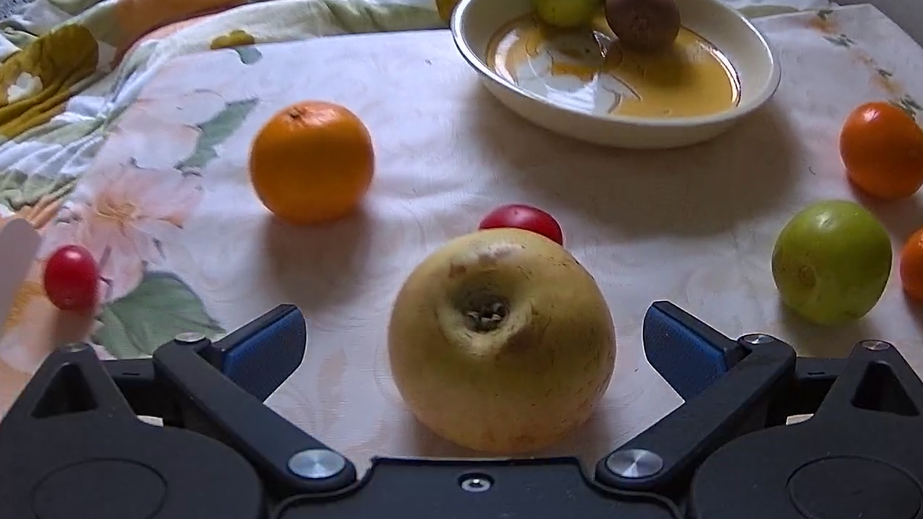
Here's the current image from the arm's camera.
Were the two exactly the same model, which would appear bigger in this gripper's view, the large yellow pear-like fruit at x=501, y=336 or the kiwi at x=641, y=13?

The large yellow pear-like fruit

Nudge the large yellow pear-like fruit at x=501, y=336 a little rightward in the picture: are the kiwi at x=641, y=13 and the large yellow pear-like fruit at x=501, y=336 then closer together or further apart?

Closer together

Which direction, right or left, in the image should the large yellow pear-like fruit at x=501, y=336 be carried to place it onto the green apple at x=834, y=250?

Right

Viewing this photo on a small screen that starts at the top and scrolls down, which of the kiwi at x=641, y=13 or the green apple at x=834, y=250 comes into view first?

The kiwi

